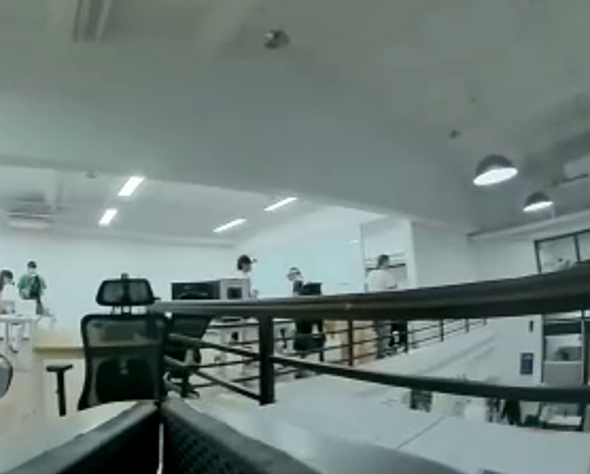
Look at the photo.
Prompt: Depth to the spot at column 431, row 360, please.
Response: about 488.6 cm

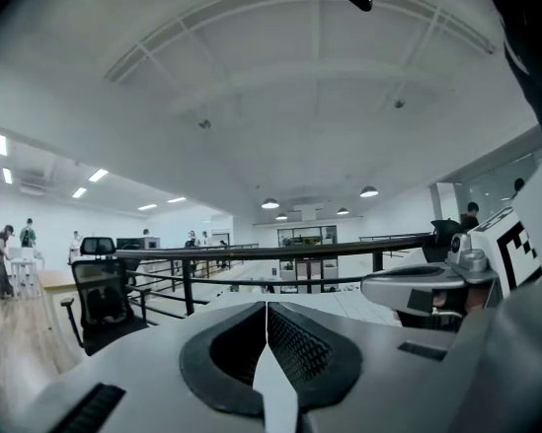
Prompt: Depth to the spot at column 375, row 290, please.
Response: about 12.3 cm

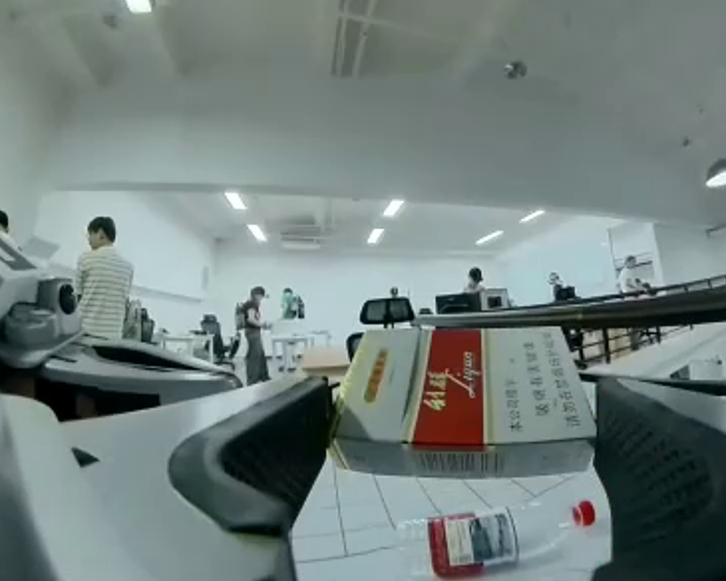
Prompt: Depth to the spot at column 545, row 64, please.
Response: about 222.5 cm

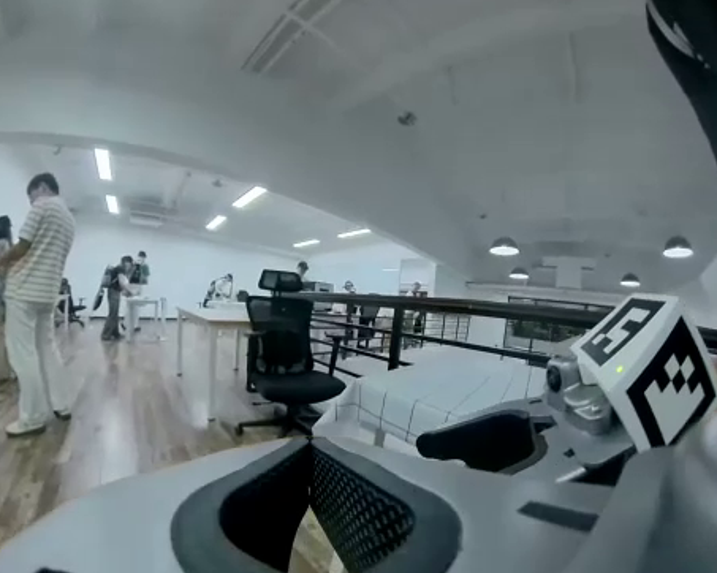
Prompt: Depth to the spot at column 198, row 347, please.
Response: about 329.7 cm

